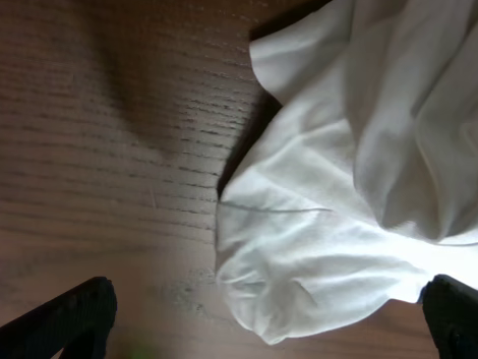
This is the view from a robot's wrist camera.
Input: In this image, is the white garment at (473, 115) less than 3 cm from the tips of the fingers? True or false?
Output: false
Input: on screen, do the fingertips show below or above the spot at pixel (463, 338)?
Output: above
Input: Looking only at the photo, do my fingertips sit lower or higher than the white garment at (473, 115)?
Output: lower
